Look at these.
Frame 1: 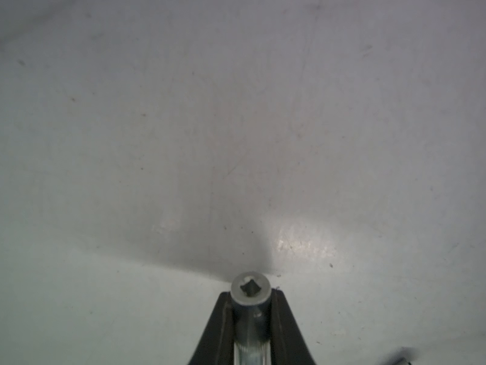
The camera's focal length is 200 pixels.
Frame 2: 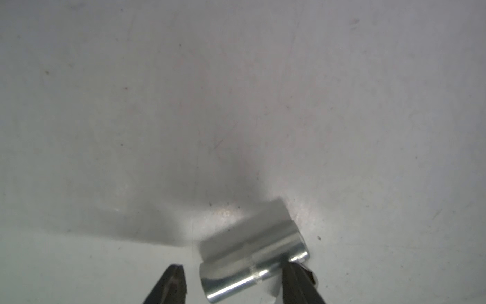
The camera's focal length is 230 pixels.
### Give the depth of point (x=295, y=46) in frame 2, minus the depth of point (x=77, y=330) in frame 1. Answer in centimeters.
-2.5 cm

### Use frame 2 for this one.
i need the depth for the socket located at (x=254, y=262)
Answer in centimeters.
~10.8 cm

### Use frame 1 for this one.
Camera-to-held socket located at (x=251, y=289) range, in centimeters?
~7.4 cm

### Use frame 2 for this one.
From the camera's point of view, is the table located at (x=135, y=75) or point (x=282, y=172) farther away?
point (x=282, y=172)

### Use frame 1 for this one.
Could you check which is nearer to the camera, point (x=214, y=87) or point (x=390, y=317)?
point (x=214, y=87)

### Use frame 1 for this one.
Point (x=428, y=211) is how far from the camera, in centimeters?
~9.5 cm

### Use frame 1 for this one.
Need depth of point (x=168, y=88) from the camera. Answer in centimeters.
~7.4 cm

